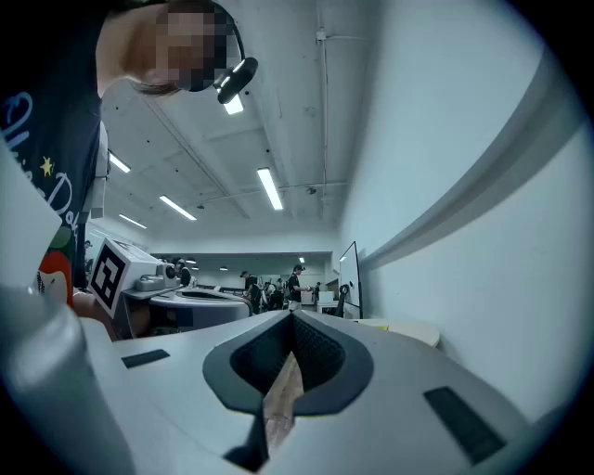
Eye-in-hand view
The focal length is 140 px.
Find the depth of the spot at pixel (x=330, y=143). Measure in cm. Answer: 190
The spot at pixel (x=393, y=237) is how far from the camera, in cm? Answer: 109
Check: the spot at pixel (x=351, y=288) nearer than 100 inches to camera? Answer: Yes
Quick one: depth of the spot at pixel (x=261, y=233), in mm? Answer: 4218
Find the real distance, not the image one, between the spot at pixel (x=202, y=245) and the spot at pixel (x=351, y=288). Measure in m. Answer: 4.65
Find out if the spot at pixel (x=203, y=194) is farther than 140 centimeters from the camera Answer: Yes
